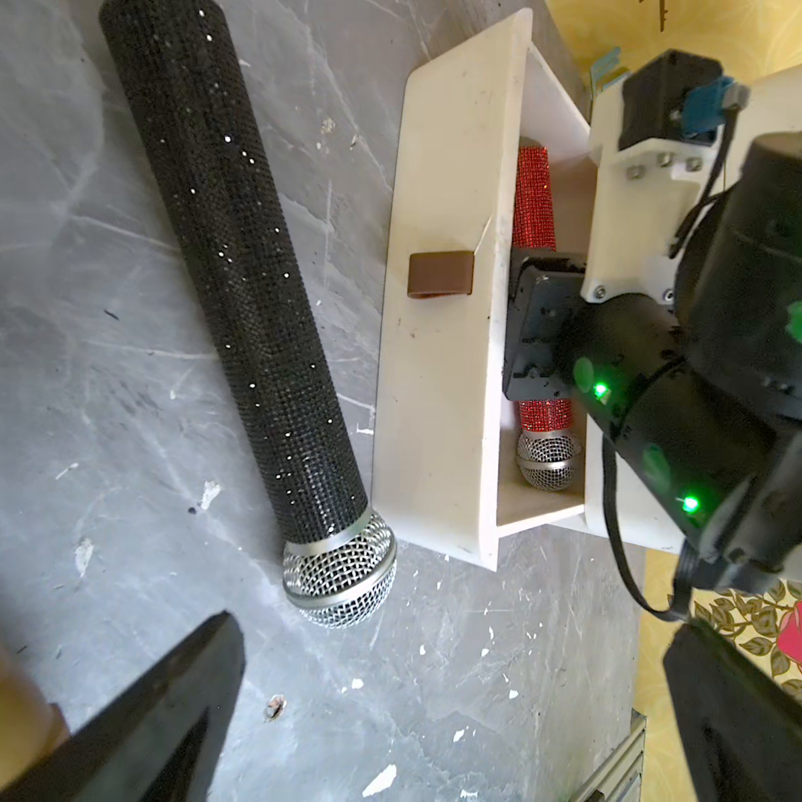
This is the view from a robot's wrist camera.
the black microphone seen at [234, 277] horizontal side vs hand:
left
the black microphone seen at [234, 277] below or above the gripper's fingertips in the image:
above
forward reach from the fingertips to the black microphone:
0.102 m
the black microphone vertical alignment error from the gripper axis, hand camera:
0.048 m up
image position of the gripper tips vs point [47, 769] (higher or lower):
higher
